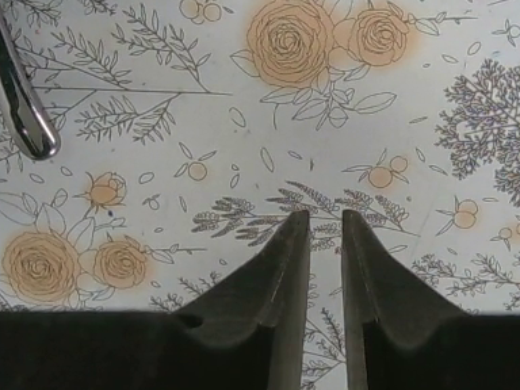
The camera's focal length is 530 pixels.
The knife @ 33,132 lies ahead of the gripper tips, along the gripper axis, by 9.1 cm.
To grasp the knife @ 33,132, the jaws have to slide left.
